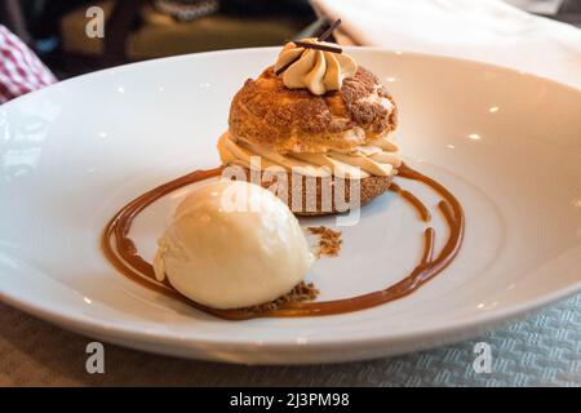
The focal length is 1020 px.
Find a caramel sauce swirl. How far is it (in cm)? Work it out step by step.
Location: (398, 291)
Endpoints: (103, 252), (457, 252)
Size in pixels = 457 - 103 = 354 px
Physical size ~ 13.9 cm
Distance = focal length * physical size / size in pixels = 1020 * 13.9 / 354 = 40.1 cm
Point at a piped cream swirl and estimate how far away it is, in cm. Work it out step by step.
Location: (314, 67)
Endpoints: (276, 62), (354, 74)
Size in pixels = sqrt((354 - 276)**2 + (74 - 62)**2) = 79 px
Physical size ~ 3.4 cm
Distance = focal length * physical size / size in pixels = 1020 * 3.4 / 79 = 43.9 cm
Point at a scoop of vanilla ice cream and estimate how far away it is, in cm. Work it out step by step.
Location: (233, 247)
Endpoints: (159, 247), (307, 247)
Size in pixels = 307 - 159 = 148 px
Physical size ~ 5.3 cm
Distance = focal length * physical size / size in pixels = 1020 * 5.3 / 148 = 36.5 cm
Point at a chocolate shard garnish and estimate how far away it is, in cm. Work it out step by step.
Location: (314, 45)
Endpoints: (275, 72), (340, 23)
Size in pixels = sqrt((340 - 275)**2 + (72 - 23)**2) = 81 px
Physical size ~ 3.6 cm
Distance = focal length * physical size / size in pixels = 1020 * 3.6 / 81 = 45.3 cm
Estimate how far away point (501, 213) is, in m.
0.434
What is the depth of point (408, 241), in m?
0.416
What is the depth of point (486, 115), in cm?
49.9
